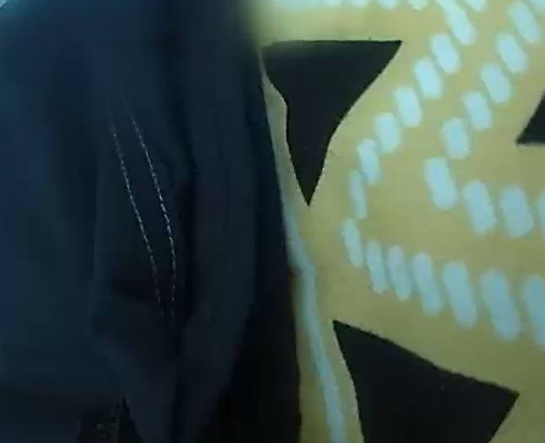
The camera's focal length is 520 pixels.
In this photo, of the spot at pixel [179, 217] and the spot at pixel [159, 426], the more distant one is the spot at pixel [179, 217].
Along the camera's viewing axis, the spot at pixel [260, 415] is 9.9 centimeters out.
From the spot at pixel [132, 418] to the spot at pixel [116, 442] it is 0.6 centimeters.
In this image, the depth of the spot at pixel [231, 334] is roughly 9.9 centimeters.
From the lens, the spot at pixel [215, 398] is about 9.2 centimeters away.
